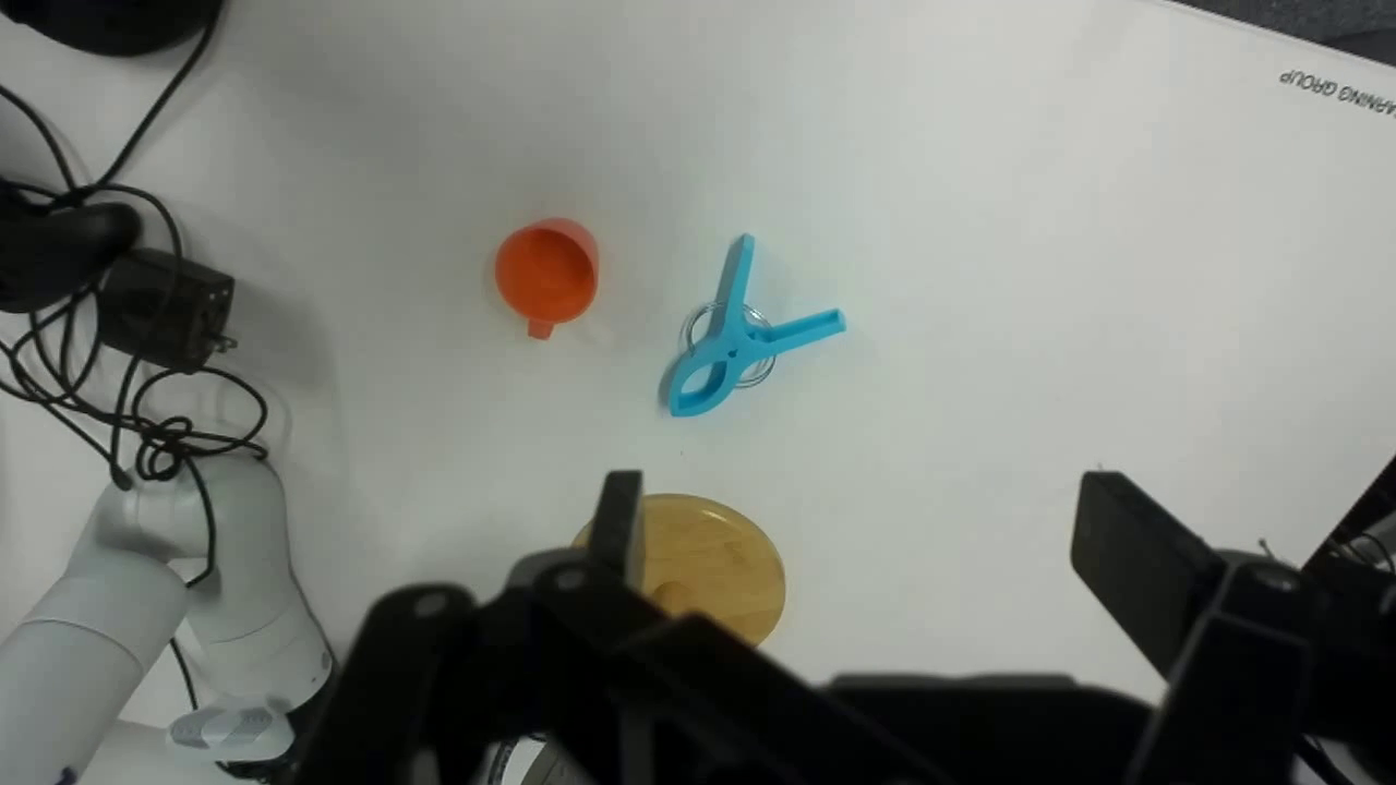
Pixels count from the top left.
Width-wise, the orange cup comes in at 0.062 m.
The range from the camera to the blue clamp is 0.481 m.
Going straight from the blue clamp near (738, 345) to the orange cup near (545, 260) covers 0.123 m.
